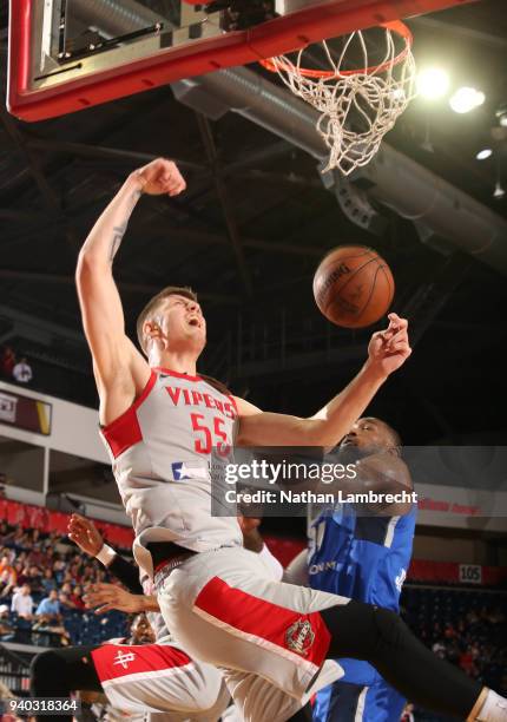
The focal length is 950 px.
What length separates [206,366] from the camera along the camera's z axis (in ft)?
73.4

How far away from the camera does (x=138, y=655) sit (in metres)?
4.17

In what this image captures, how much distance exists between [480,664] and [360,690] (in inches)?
636

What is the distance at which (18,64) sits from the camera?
15.3ft

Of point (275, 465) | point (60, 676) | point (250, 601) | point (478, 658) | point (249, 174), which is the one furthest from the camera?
point (478, 658)

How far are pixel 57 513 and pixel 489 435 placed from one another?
949 centimetres

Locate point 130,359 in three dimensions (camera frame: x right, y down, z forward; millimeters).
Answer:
(-418, -6, 3234)

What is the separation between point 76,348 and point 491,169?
1062cm

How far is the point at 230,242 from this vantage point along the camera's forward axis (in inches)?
725

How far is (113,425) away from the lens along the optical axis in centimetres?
321

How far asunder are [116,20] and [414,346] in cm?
1331

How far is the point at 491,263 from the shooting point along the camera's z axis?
53.0 ft

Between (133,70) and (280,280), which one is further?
(280,280)

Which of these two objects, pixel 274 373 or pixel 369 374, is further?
pixel 274 373

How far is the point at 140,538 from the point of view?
10.2 ft

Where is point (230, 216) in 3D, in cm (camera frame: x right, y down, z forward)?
(-42, -262, 1730)

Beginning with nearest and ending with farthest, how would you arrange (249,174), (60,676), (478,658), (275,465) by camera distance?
(60,676), (275,465), (249,174), (478,658)

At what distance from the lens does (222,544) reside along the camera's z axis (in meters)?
3.07

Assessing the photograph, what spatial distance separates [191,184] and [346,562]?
13840mm

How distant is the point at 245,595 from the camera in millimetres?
2873

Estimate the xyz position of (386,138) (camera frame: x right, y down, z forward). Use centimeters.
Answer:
(209, -351, 1503)

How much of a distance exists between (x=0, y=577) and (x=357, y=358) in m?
9.66

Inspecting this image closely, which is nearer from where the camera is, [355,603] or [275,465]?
[355,603]
